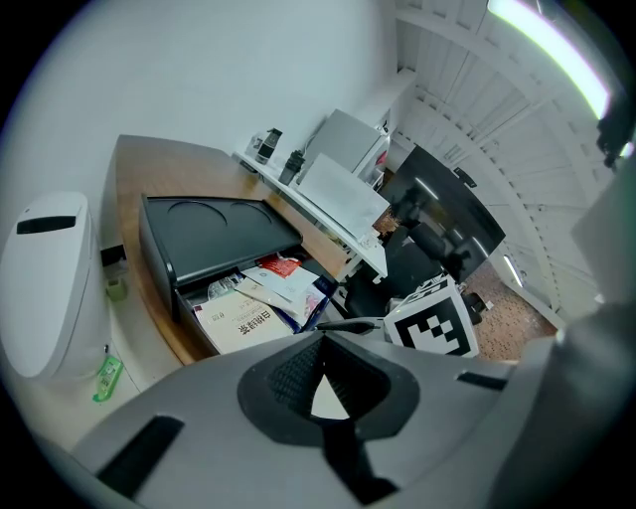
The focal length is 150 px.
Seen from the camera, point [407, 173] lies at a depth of 112.8 centimeters.
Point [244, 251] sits 18.6 centimeters from the camera.
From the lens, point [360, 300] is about 99.2 centimeters away.
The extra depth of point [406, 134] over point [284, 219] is 235.2 centimeters.
